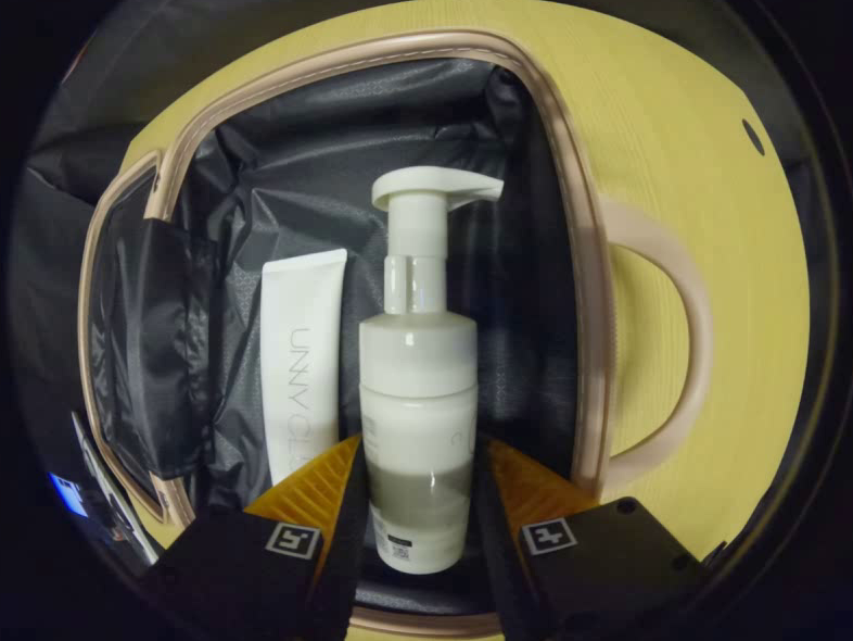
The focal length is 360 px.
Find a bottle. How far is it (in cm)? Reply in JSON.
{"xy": [420, 336], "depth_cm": 10.5}
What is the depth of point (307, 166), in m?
0.22
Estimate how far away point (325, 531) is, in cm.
7.7
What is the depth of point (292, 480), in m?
0.10
